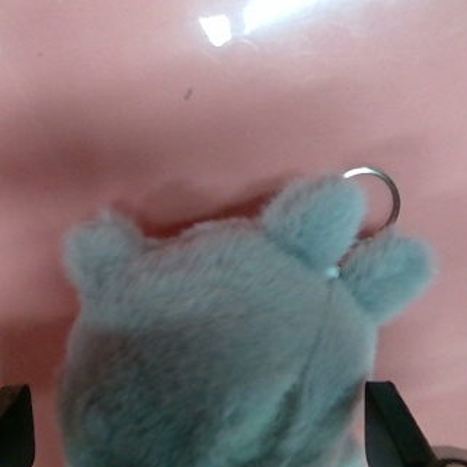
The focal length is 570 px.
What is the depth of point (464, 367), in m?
0.198
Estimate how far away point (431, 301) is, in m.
0.192
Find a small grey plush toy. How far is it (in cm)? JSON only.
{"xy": [221, 345], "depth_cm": 12.7}
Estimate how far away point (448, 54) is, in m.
0.172
